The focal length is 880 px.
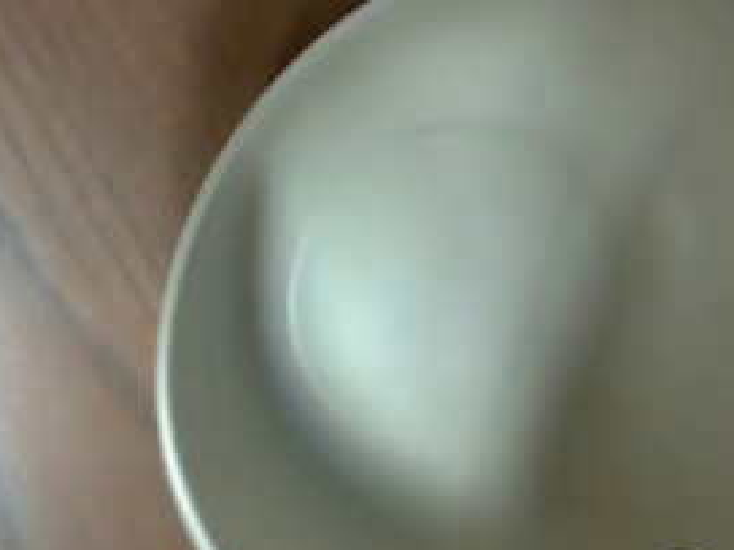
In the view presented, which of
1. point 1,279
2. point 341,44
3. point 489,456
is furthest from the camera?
point 489,456

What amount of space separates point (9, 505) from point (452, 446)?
0.125m

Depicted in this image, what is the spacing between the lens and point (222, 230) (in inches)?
7.73

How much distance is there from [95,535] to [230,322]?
0.075 m

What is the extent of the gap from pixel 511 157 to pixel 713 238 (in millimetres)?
59

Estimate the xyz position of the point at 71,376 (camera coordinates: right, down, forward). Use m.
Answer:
(-0.078, 0.027, 0.223)

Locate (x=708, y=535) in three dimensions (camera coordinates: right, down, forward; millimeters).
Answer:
(83, 65, 235)

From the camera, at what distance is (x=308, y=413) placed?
243 millimetres

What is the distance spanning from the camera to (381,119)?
232mm

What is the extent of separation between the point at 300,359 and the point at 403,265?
0.123 feet

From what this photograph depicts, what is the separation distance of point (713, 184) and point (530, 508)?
100mm

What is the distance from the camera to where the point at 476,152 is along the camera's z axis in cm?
24.0

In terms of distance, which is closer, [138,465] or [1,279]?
[1,279]

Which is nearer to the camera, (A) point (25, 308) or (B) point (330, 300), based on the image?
(A) point (25, 308)

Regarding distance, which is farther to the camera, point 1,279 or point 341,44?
point 1,279

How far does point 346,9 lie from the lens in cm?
22.3

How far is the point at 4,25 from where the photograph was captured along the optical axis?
0.201 meters

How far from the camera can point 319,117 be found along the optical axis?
22.7 centimetres

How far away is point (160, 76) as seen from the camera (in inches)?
8.41

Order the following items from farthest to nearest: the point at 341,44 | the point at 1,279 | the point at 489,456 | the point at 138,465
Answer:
the point at 489,456
the point at 138,465
the point at 1,279
the point at 341,44

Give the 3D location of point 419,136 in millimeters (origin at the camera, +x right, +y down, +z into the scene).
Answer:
(12, -36, 235)

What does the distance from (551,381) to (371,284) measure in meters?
0.061

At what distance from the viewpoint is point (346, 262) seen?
23.7 centimetres
